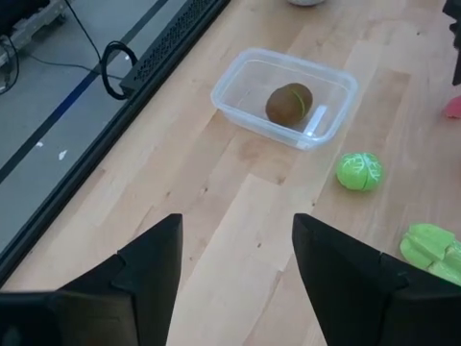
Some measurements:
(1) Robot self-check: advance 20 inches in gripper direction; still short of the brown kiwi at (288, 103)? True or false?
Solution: false
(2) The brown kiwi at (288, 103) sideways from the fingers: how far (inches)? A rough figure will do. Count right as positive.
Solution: +3
